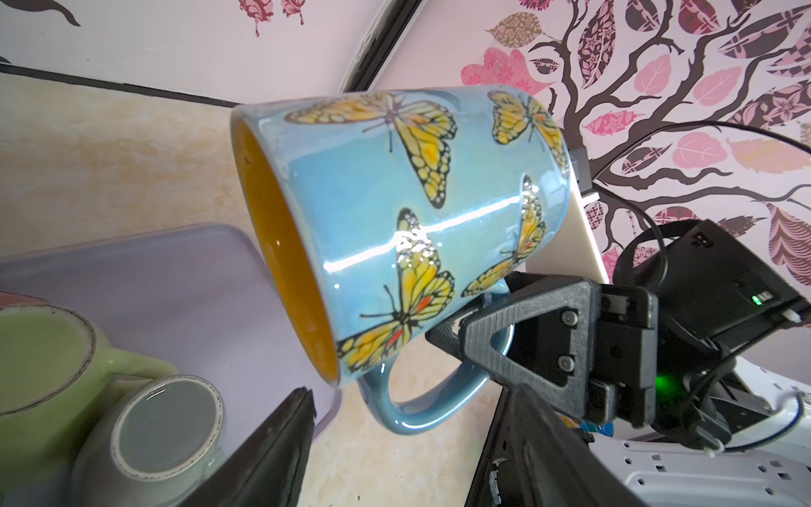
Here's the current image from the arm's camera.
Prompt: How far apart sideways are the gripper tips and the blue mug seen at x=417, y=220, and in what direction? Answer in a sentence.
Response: To line the gripper up with the blue mug seen at x=417, y=220, it needs to move 0.2 centimetres right.

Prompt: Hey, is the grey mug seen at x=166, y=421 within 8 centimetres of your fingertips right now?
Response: no

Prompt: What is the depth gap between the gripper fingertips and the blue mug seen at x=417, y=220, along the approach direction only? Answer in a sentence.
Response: The forward distance from the fingertips along the tool axis to the blue mug seen at x=417, y=220 is 1.1 centimetres.

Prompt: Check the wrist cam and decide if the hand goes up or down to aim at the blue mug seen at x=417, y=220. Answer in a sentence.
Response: In the gripper's camera frame, the direction toward the blue mug seen at x=417, y=220 is up.

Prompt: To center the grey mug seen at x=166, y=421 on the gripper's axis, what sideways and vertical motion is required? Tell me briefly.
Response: Move 14.5 centimetres left and 7.8 centimetres down.

